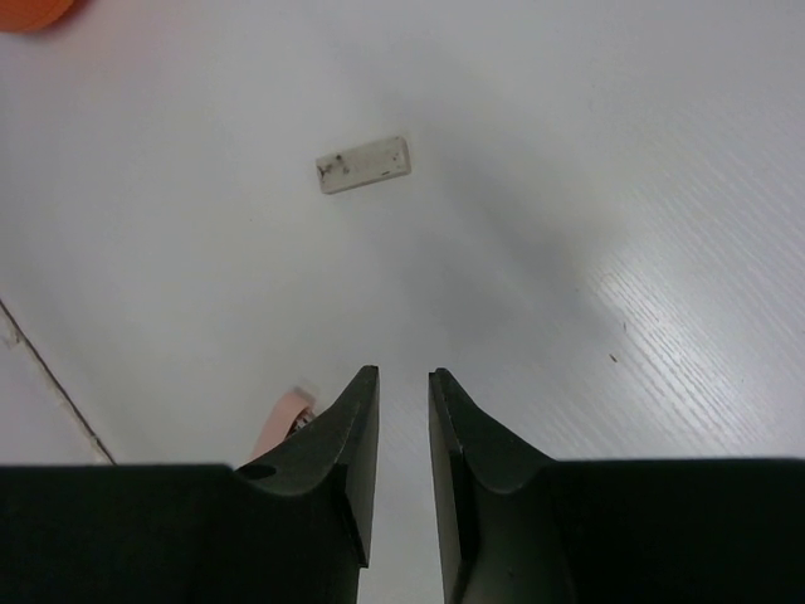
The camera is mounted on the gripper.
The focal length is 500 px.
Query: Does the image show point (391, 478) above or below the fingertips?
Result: below
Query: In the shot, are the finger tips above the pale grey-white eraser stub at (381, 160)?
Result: no
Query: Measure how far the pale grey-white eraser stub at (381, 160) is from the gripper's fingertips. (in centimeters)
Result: 16.6
